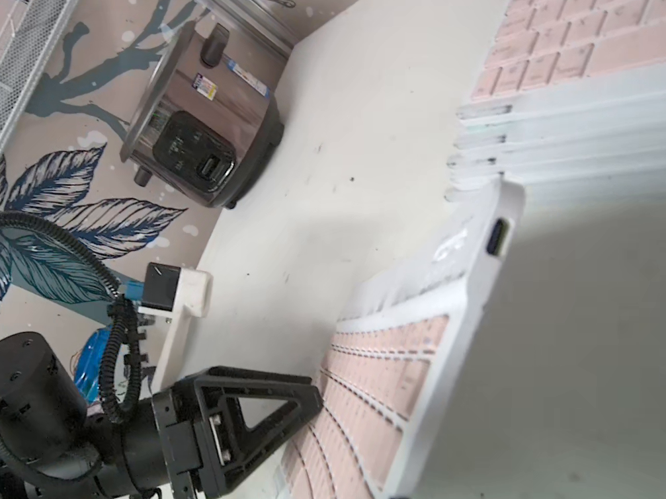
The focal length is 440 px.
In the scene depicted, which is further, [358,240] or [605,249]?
[358,240]

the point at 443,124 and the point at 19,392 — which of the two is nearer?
the point at 19,392

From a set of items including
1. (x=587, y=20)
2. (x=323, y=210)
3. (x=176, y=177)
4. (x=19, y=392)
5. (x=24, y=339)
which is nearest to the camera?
(x=19, y=392)

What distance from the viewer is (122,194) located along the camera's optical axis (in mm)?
670

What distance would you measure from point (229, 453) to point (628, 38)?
282mm

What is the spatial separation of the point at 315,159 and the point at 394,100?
11.2cm

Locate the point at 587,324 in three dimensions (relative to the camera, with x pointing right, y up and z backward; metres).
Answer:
(0.110, -0.032, -0.232)

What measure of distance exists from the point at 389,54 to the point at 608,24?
0.254 meters

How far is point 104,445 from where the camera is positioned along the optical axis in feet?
0.843

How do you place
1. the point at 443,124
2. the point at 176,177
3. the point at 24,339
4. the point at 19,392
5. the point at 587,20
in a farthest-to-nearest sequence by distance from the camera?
the point at 176,177, the point at 443,124, the point at 587,20, the point at 24,339, the point at 19,392

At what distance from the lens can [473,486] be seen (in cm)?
23.5

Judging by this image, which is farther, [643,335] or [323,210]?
[323,210]

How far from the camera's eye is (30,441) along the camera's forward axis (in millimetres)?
224

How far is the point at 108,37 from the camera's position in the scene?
25.42 inches

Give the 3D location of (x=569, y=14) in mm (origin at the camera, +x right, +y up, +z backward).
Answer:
(120, 116, -279)

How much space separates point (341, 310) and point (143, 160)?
1.191 ft

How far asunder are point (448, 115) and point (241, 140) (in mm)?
289

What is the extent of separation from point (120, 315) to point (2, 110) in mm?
456

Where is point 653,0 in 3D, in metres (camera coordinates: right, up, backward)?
(0.140, 0.105, -0.247)

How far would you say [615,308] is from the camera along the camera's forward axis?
0.227 m

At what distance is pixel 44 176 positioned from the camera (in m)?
0.606

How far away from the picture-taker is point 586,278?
24.2 centimetres

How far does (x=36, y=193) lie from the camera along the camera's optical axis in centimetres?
60.0
